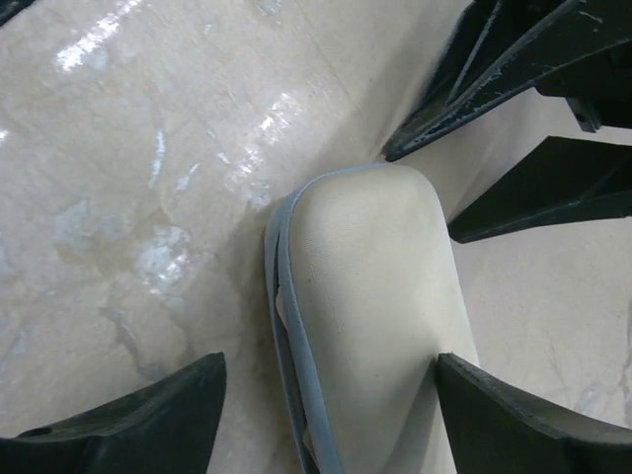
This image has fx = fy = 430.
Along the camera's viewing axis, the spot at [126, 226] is 16.1 cm out.
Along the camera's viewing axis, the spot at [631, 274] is 30.6 cm out.
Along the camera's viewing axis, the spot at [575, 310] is 27.3 cm out.
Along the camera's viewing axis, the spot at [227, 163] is 17.8 cm out.
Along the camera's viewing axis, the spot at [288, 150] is 19.1 cm out.
